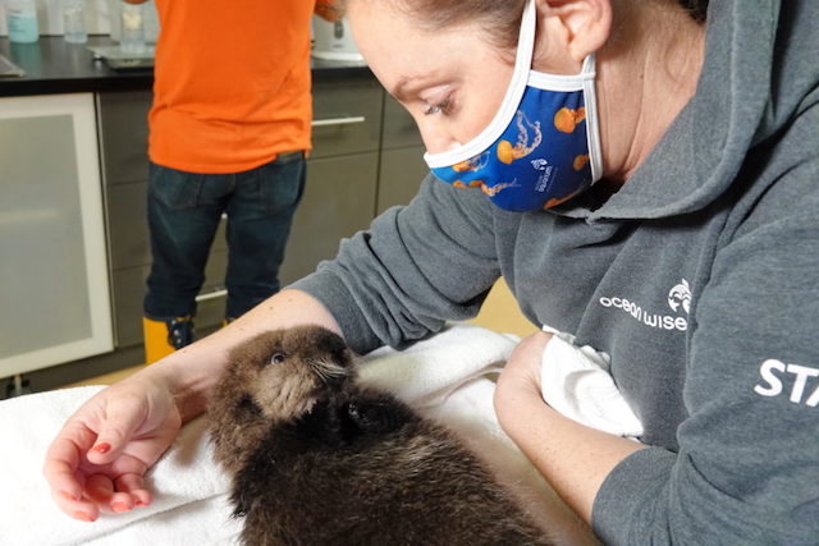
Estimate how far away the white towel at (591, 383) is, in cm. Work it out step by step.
Edge pixels: (539, 368), (643, 426)
Real span ≈ 17.1 cm
Apparent span = √((643 - 539)² + (426 - 368)²) = 119 px
Focal length ≈ 740 px
Depth = focal length · real span / apparent span = 740 · 17.1 / 119 = 106.3 cm
